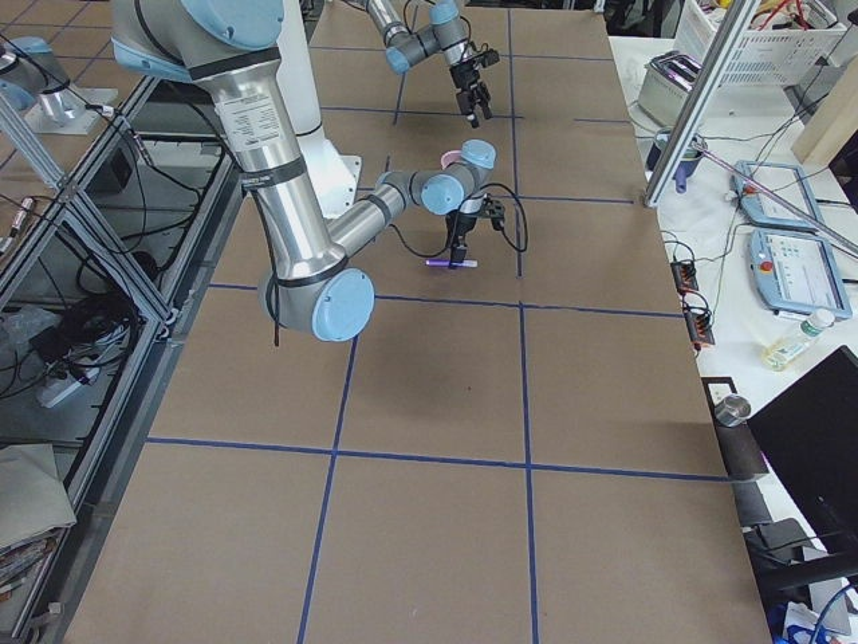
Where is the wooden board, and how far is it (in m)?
(833, 121), 1.594 m
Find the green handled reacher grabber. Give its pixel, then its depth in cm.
(792, 207), 144.7 cm
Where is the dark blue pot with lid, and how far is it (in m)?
(689, 167), 1.647 m
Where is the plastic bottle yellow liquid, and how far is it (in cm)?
(780, 352), 120.7 cm
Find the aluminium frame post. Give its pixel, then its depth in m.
(695, 124), 1.202 m
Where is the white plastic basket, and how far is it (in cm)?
(784, 42), 184.4 cm
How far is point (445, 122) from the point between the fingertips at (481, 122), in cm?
29.4
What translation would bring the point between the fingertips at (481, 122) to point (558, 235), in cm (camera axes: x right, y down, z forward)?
20.9, 33.3, -4.6
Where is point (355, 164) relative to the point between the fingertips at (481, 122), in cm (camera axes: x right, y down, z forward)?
-37.9, 8.9, 10.4
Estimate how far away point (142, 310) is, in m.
2.037
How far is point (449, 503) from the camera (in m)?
0.965
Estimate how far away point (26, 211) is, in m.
1.444
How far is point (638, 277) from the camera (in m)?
1.298
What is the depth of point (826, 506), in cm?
86.3
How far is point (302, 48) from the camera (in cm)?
112.1
